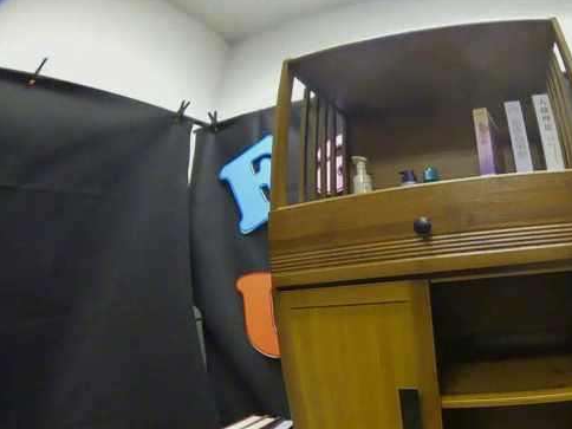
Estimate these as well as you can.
what is distance of the spot at pixel column 564, row 60 to the camera
[mm]
Answer:
480 millimeters
How far away from the viewer does the spot at pixel column 206, row 196 sit (mm)?
Answer:
1358 millimeters
Figure out whether the spot at pixel column 566, row 45 or the spot at pixel column 189, row 58 is nearer the camera.
Answer:
The spot at pixel column 566, row 45
Estimate depth: the spot at pixel column 298, row 27. [mm]
Answer:
1948 millimeters
Who is nearer to the camera, the spot at pixel column 346, row 309 or the spot at pixel column 500, row 307?
Answer:
The spot at pixel column 346, row 309
what is distance between the spot at pixel column 564, row 60 and the spot at pixel column 206, row 196
[mm]
Answer:
1162 millimeters
